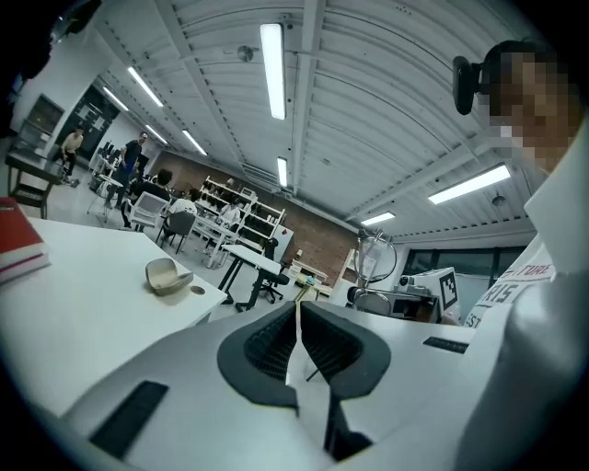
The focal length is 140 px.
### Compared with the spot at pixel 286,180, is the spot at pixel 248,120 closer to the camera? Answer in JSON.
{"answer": true}

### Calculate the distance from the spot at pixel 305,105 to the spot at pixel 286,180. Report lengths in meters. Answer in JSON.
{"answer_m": 2.05}

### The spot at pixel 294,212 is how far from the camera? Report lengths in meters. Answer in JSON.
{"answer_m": 4.53}

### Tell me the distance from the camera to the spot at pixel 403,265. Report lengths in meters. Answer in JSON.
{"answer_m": 3.69}

